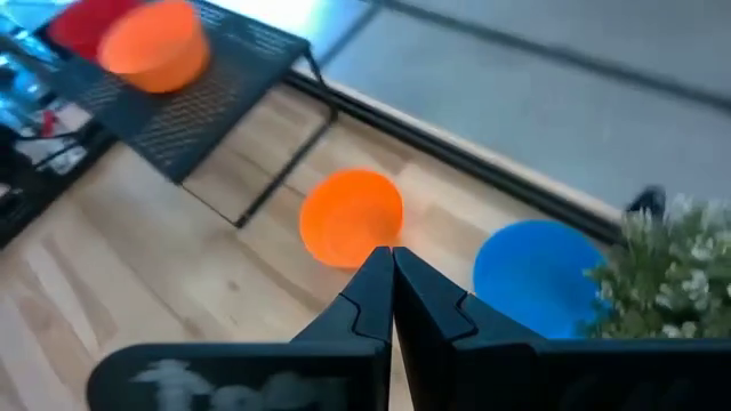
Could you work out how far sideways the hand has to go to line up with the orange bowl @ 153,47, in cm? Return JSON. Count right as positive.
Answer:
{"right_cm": -25.3}
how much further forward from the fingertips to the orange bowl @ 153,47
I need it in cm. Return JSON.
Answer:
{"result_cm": 36.4}
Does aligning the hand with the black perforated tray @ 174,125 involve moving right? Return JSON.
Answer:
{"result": false}
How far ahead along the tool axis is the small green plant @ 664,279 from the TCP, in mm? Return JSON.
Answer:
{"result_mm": 106}
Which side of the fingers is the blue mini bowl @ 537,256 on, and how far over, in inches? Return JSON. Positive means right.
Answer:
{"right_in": 6.5}
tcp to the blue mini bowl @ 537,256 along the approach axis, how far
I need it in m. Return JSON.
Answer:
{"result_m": 0.238}
